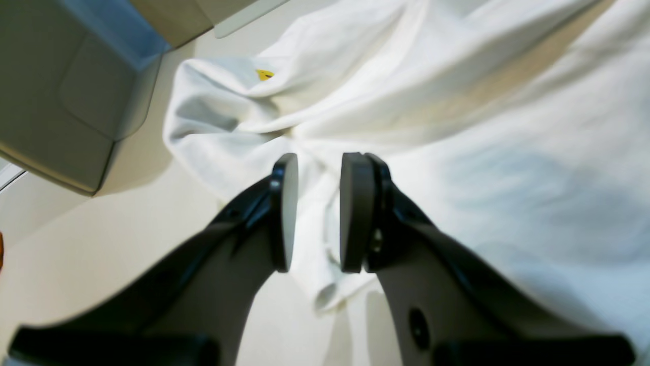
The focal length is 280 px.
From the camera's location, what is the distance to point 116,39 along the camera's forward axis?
57.0 centimetres

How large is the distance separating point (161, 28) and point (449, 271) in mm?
700

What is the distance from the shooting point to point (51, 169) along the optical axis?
16.12 inches

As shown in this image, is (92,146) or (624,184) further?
(92,146)

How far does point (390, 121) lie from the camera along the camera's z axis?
0.27m

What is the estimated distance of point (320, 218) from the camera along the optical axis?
0.25 metres

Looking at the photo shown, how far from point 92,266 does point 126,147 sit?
0.21 m

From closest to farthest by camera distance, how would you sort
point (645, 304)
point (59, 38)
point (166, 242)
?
1. point (645, 304)
2. point (166, 242)
3. point (59, 38)

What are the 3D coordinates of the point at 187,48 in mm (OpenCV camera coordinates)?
(-288, -283, 588)

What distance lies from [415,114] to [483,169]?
0.08 m

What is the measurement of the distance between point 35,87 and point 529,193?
0.63 meters

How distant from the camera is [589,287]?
0.541ft

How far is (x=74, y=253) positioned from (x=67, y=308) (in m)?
0.08

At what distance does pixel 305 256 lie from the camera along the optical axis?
24.4 centimetres

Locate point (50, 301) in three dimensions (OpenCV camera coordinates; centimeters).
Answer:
(-35.3, 15.2, 35.2)

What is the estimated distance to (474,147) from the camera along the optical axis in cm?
22.8

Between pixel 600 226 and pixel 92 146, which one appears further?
pixel 92 146

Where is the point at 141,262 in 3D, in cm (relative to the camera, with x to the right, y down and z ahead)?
(-21.4, 9.3, 32.3)

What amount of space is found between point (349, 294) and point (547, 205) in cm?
15.9

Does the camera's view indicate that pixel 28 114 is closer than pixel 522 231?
No

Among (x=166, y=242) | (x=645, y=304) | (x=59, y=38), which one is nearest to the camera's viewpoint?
(x=645, y=304)

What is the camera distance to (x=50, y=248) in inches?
16.20

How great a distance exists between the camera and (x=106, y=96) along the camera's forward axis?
0.52 metres
